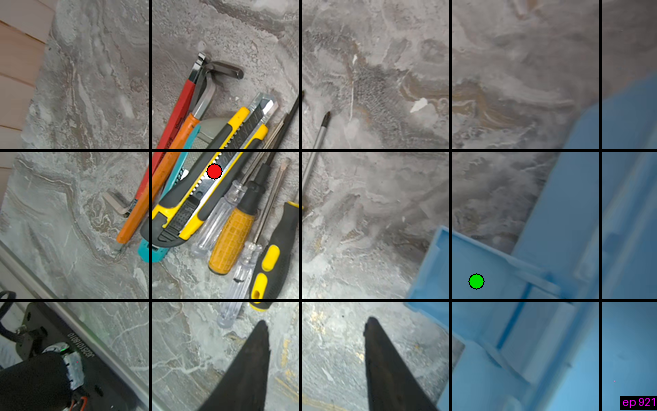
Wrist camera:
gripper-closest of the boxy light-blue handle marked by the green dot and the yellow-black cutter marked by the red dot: the boxy light-blue handle
